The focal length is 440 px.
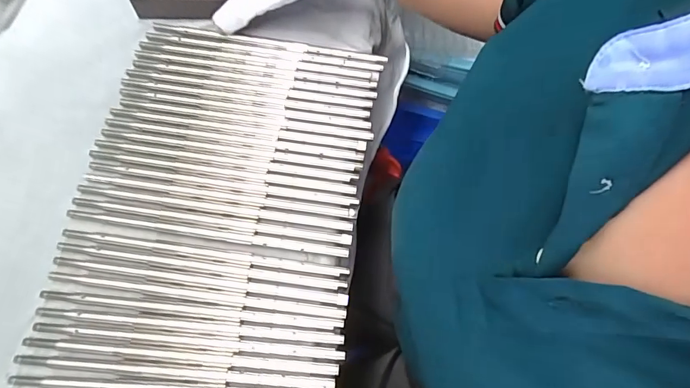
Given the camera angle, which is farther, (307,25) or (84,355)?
(307,25)

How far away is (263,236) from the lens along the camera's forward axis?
0.328 metres

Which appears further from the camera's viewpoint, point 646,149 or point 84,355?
point 84,355

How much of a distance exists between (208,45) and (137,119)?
9.1 cm

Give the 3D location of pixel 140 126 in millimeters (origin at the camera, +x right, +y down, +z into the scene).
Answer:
(-167, -55, 358)

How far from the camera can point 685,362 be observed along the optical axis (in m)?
0.147

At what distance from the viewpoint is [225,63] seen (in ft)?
1.250

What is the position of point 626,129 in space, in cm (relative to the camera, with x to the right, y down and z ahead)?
(9.8, -2.2, 15.2)

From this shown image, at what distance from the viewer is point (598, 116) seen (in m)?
0.154

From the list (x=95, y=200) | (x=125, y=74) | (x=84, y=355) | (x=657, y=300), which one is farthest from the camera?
(x=125, y=74)

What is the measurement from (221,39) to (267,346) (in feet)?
0.870

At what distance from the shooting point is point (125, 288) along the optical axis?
0.312 meters

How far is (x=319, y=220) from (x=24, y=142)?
25.0 centimetres

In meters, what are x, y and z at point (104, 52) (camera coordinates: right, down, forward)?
(-0.211, -0.124, 0.381)

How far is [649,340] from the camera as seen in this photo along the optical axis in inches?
6.14

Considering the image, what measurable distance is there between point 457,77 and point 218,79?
1.657 feet

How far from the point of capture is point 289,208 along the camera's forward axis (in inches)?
13.29

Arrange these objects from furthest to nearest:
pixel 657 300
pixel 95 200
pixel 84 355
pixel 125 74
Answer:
pixel 125 74, pixel 95 200, pixel 84 355, pixel 657 300

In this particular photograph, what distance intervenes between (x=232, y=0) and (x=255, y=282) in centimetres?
23.4

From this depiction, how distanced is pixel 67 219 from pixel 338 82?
0.785ft

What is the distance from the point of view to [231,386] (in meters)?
0.291

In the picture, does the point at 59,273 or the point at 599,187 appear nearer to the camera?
the point at 599,187

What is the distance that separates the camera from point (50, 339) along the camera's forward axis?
0.298m
